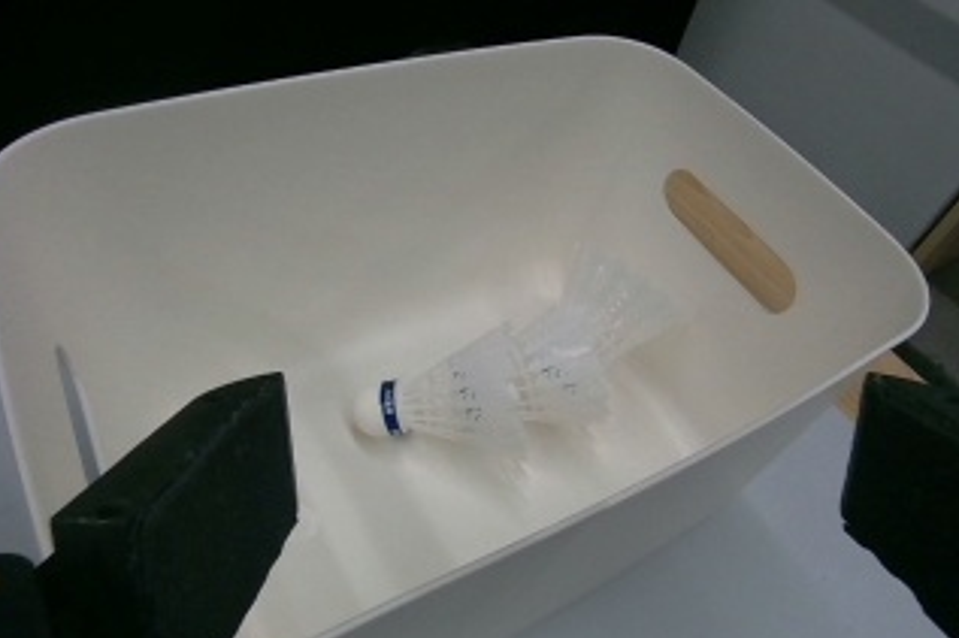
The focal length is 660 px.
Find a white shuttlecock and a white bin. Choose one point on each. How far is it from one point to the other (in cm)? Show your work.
White shuttlecock: pixel (455, 403), depth ≈ 29.1 cm
White bin: pixel (304, 225), depth ≈ 27.5 cm
Offset in the image plane ≈ 9.8 cm
Depth offset = 29.1 − 27.5 = 1.6 cm
Distance = √(offset in the image plane² + depth offset²) = √(9.8² + 1.6²) = 9.9 cm
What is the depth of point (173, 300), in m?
0.260
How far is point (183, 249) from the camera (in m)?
0.248
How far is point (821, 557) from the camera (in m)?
0.312
